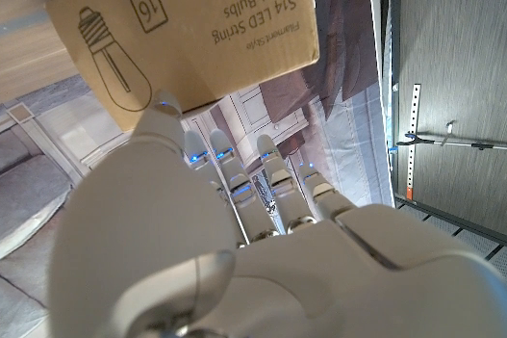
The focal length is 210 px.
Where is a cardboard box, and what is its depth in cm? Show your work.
Position in the image: (197, 48)
Endpoints: (77, 65), (303, 65)
Apparent size = 303 - 77 = 226 px
Physical size: about 14.6 cm
Depth = focal length * physical size / apparent size = 210 * 14.6 / 226 = 13.6 cm
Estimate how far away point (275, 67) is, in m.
0.123
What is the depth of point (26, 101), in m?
0.366
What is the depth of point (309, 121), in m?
0.588
